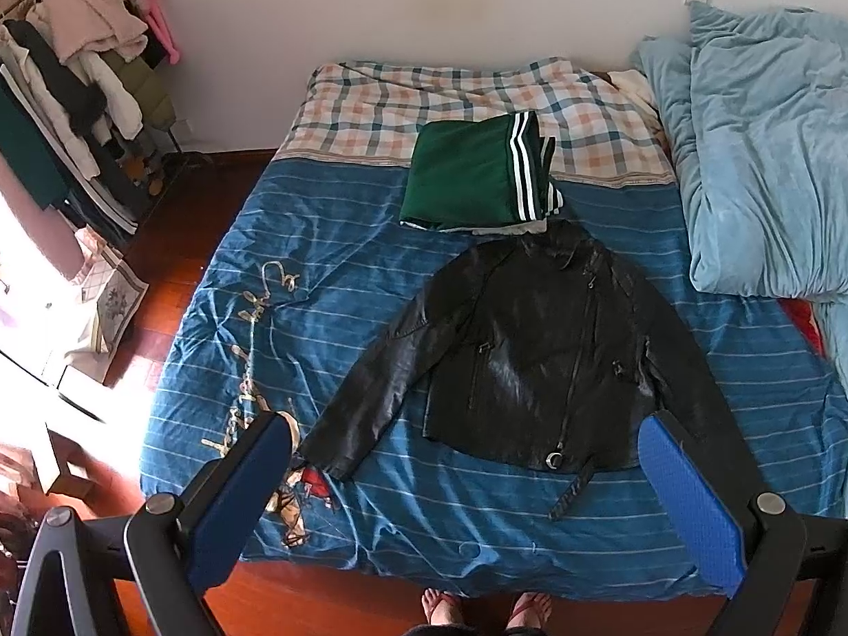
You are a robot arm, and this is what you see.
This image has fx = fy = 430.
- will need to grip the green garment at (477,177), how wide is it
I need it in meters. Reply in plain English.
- The width of the green garment at (477,177) is 0.308 m.
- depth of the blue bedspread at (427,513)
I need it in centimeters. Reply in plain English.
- The distance from the camera to the blue bedspread at (427,513) is 65.3 cm.
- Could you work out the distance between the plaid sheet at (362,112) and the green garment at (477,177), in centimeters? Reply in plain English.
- From the plaid sheet at (362,112) to the green garment at (477,177) it is 55.7 cm.
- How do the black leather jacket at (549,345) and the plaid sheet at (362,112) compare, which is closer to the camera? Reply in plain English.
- Of the black leather jacket at (549,345) and the plaid sheet at (362,112), the shallower in depth is the black leather jacket.
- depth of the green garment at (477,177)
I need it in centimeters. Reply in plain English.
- From the lens, the green garment at (477,177) is about 87.5 cm away.
